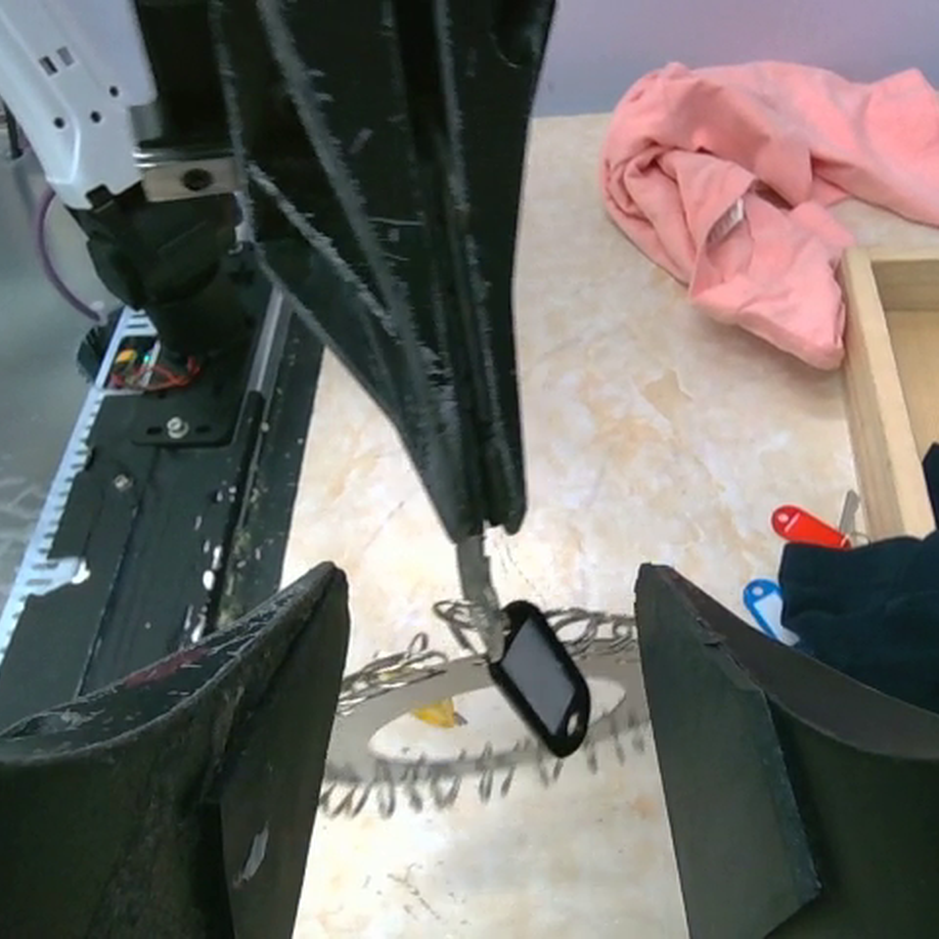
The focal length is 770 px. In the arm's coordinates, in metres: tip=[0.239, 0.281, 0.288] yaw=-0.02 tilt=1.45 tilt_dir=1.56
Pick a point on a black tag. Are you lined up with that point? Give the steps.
Black tag: pixel (540, 679)
Spot straight below the gripper: (497, 579)
Gap right in the image ~ 0.008 m
Gap up in the image ~ -0.011 m
Image right, in the arm's axes = (cos(yaw), sin(yaw)) = (cos(-0.02), sin(-0.02)) = (1.000, -0.020)
Image up, in the arm's axes = (-sin(yaw), cos(yaw)) = (0.020, 1.000)
Move = gap right * image right + gap up * image up = 0.008 * (1.000, -0.020) + (-0.011) * (0.020, 1.000) = (0.008, -0.011) m
Target = tip + move = (0.239, 0.281) + (0.008, -0.011) = (0.247, 0.270) m
Distance to move = sqrt(0.008**2 + (-0.011)**2) = 0.014 m
Lined up (within 0.02 m)? 0.014 < 0.02, so yes
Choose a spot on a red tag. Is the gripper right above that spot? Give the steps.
Red tag: pixel (797, 527)
Spot straight below the gripper: (497, 579)
Gap right in the image ~ 0.160 m
Gap up in the image ~ 0.158 m
Image right, in the arm's axes = (cos(yaw), sin(yaw)) = (cos(-0.02), sin(-0.02)) = (1.000, -0.020)
Image up, in the arm's axes = (-sin(yaw), cos(yaw)) = (0.020, 1.000)
Move = gap right * image right + gap up * image up = 0.160 * (1.000, -0.020) + 0.158 * (0.020, 1.000) = (0.163, 0.155) m
Target = tip + move = (0.239, 0.281) + (0.163, 0.155) = (0.402, 0.436) m
Distance to move = sqrt(0.163**2 + 0.155**2) = 0.225 m
Lined up (within 0.02 m)? 0.225 >= 0.02, so no
